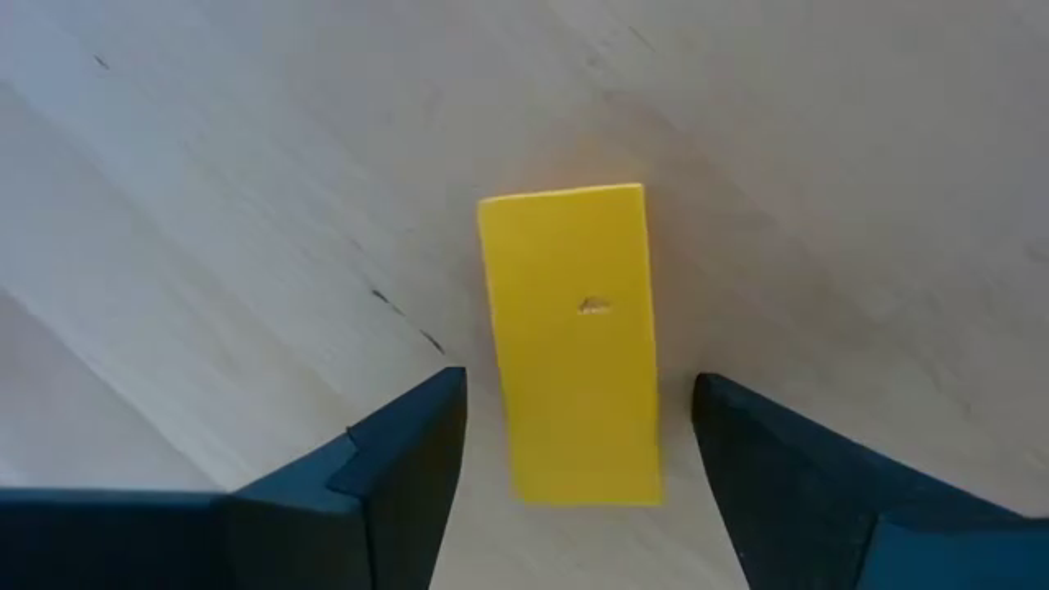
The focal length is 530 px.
> The yellow block — how wide is it in reality, in mm?
28 mm
> Let me know the length of the yellow block. Report lengths in mm.
59 mm
> What's the camera's distance to the yellow block, in mm?
90 mm
